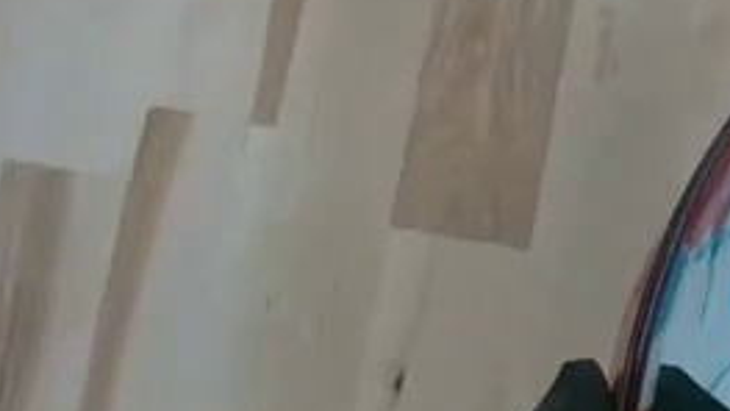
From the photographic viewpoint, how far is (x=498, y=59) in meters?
0.302

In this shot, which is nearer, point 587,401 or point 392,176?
point 587,401

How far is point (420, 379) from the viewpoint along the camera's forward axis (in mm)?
288

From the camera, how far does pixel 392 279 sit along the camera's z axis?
0.296m

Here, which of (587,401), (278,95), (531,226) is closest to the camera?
(587,401)

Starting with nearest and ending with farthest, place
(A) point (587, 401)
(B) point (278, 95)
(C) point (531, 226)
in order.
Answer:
1. (A) point (587, 401)
2. (C) point (531, 226)
3. (B) point (278, 95)

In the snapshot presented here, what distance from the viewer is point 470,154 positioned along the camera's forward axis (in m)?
0.298

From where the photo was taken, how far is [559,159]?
11.51 inches

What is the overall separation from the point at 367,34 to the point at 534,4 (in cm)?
5.7

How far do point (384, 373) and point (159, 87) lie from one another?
0.122 metres

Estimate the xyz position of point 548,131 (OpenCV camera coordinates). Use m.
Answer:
(0.061, -0.024, 0.295)

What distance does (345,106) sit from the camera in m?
0.309

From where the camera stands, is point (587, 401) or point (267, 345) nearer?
point (587, 401)

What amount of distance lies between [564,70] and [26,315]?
19.3 centimetres

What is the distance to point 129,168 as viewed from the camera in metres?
0.319

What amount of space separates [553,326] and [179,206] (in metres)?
0.129

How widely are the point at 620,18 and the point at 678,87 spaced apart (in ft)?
0.101

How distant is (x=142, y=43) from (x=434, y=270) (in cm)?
12.6

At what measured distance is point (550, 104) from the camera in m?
0.296

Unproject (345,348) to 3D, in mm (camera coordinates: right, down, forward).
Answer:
(-5, 46, 294)

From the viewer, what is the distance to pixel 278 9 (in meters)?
0.319

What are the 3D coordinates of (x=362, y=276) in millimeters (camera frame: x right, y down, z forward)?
(0, 23, 298)

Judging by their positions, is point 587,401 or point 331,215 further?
point 331,215
